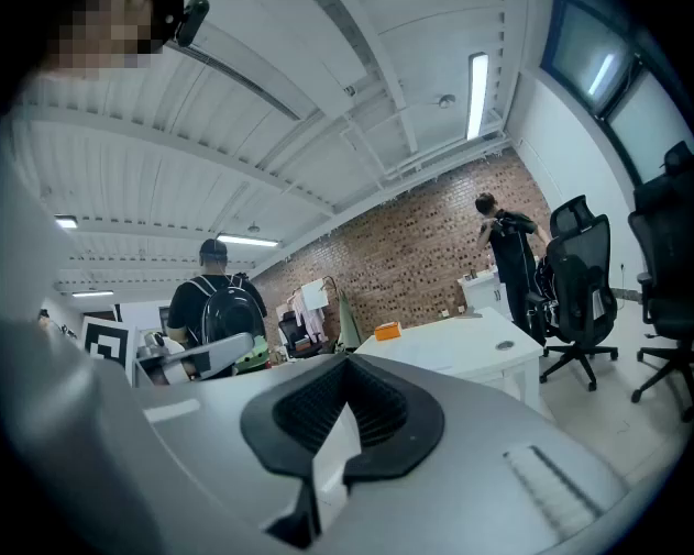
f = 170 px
### What's the z-distance of the table at pixel x=459, y=340 from the camera?
0.59 m

### Checking: how far is the surface at x=430, y=320 from the table at pixel x=459, y=340?
1.99 m

### Can you see whether the surface at x=230, y=192 or the surface at x=349, y=425 is farther from the camera?
the surface at x=230, y=192

### Find the depth of the surface at x=279, y=290.
4.01 m

### Depth estimate for the surface at x=434, y=326, please.
0.86 m

### Is the surface at x=430, y=320 less than 1.5 m away from where the picture was taken? Write 1 for yes and 0 for no.
0

### Estimate how far from the lens the surface at x=485, y=264 is.
1.94 m

### How far does the camera sit from the surface at x=463, y=191?
2.01 m

